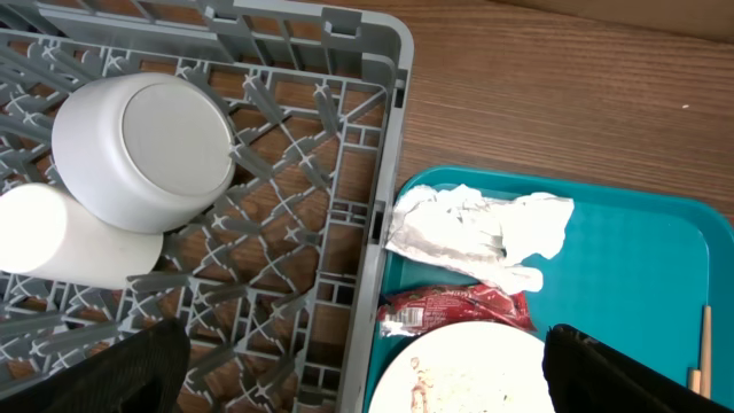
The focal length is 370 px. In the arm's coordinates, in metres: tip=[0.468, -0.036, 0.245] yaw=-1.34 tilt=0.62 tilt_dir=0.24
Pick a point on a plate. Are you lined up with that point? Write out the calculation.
Plate: at (476, 373)
Spot straight below the gripper: (367, 296)
Offset right in the image ~ 0.092 m
Offset up in the image ~ -0.070 m
Image right, in the arm's axes = (cos(yaw), sin(yaw)) = (cos(-1.34), sin(-1.34)) = (0.229, -0.973)
Image up, in the arm's axes = (-sin(yaw), cos(yaw)) = (0.973, 0.229)
Move = offset right * image right + offset up * image up = 0.092 * (0.229, -0.973) + (-0.070) * (0.973, 0.229) = (-0.047, -0.106) m
Goal = tip + move = (0.468, -0.036) + (-0.047, -0.106) = (0.421, -0.142) m
Length of the move = sqrt((-0.047)**2 + (-0.106)**2) = 0.116 m
Lined up (within 0.02 m)? 0.116 >= 0.02, so no
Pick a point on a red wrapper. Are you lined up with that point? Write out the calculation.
Red wrapper: at (460, 309)
Spot straight below the gripper: (367, 296)
Offset right in the image ~ 0.078 m
Offset up in the image ~ -0.016 m
Image right, in the arm's axes = (cos(yaw), sin(yaw)) = (cos(-1.34), sin(-1.34)) = (0.229, -0.973)
Image up, in the arm's axes = (-sin(yaw), cos(yaw)) = (0.973, 0.229)
Move = offset right * image right + offset up * image up = 0.078 * (0.229, -0.973) + (-0.016) * (0.973, 0.229) = (0.002, -0.080) m
Goal = tip + move = (0.468, -0.036) + (0.002, -0.080) = (0.470, -0.116) m
Length of the move = sqrt(0.002**2 + (-0.080)**2) = 0.080 m
Lined up (within 0.02 m)? 0.080 >= 0.02, so no
